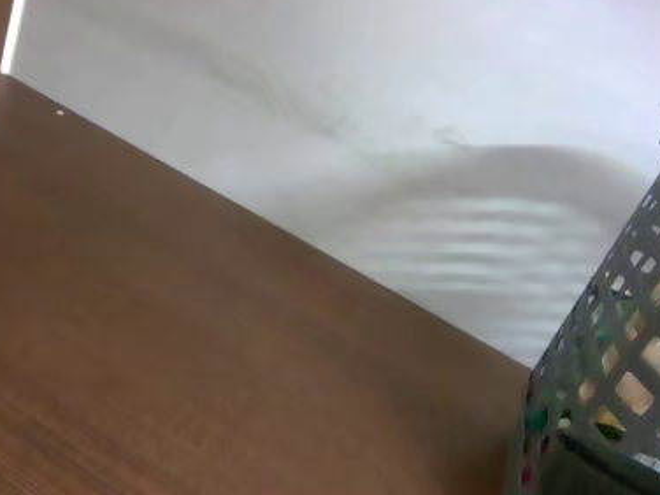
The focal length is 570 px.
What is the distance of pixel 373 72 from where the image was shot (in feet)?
1.924

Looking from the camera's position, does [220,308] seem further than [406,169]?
No

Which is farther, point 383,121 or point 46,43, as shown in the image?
point 46,43

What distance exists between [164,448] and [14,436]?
80 millimetres

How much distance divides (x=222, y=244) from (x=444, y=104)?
0.851ft

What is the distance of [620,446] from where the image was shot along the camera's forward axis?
0.300 metres

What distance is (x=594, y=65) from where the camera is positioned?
54.4 cm

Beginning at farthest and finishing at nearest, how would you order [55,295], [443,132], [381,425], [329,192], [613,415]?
[329,192] → [443,132] → [381,425] → [55,295] → [613,415]

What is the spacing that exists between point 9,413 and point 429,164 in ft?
1.483

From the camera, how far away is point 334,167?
0.624 meters

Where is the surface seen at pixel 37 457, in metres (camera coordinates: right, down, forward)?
(-0.147, 0.106, 0.268)

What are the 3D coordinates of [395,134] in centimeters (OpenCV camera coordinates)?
(6.5, -11.6, 59.9)

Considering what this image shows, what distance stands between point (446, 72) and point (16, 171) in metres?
0.417

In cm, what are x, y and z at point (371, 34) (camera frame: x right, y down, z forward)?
(3.9, -21.0, 57.6)

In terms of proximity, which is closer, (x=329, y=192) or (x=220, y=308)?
(x=220, y=308)

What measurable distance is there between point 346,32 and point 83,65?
0.317 meters

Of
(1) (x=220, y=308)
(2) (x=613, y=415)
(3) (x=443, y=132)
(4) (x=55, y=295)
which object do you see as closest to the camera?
(2) (x=613, y=415)

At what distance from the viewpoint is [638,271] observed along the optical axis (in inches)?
14.18

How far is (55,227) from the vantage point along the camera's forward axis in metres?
0.446

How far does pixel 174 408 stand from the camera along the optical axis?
34.3cm

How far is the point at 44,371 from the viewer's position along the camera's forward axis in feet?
1.039

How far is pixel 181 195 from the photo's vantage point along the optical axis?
609 millimetres

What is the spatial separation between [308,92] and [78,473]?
0.446 m
